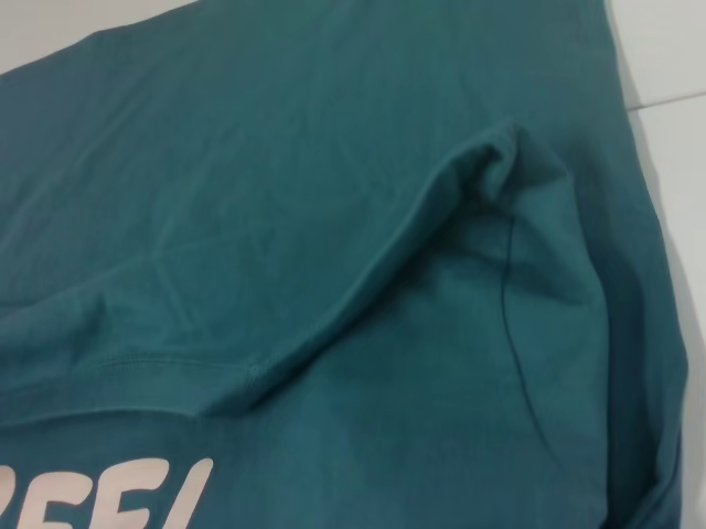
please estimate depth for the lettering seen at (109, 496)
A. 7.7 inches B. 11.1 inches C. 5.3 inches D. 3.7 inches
B
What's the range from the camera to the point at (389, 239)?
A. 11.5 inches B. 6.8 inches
A
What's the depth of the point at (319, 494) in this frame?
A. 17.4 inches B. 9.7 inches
B
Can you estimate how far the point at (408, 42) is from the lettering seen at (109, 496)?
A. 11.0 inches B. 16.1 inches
A
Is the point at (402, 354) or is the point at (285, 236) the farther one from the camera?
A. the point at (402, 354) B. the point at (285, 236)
B
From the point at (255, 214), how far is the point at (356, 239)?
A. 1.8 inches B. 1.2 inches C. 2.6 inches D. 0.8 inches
C
